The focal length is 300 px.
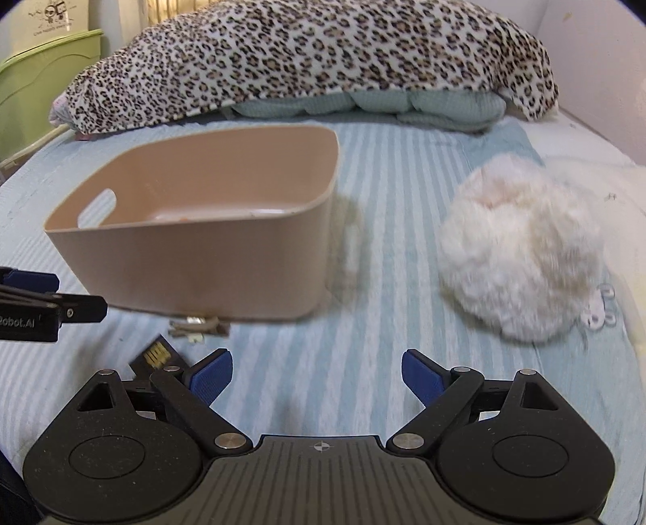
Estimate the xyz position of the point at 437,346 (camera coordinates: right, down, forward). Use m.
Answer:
(0.102, 0.055, 0.249)

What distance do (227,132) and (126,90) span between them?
0.65m

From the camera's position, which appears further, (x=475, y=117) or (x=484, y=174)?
(x=475, y=117)

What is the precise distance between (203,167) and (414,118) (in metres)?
0.55

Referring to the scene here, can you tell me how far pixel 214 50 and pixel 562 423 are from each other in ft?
2.69

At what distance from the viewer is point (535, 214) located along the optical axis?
0.20 meters

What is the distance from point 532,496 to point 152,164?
1.519 ft

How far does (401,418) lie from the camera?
0.21 metres

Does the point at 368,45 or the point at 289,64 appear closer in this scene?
the point at 368,45

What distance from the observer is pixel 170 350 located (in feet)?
0.70

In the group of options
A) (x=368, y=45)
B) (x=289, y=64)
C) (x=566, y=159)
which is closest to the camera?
(x=566, y=159)

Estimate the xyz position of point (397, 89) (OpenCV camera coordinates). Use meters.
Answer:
(0.167, -0.428, 0.550)

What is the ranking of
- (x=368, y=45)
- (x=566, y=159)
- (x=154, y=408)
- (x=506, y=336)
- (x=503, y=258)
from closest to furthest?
(x=154, y=408)
(x=503, y=258)
(x=506, y=336)
(x=566, y=159)
(x=368, y=45)

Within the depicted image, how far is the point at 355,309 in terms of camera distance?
27.8 cm

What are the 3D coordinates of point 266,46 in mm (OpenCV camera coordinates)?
(-121, -531, 516)

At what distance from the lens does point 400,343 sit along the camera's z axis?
252 mm

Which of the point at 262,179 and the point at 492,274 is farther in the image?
the point at 262,179

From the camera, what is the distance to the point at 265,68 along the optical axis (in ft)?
1.81

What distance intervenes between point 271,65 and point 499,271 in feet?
2.09

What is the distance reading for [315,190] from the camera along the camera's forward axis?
36.2cm

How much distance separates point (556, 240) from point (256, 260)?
0.740 ft

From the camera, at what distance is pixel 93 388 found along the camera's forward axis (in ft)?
0.23

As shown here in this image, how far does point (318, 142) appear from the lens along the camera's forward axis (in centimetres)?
31.8
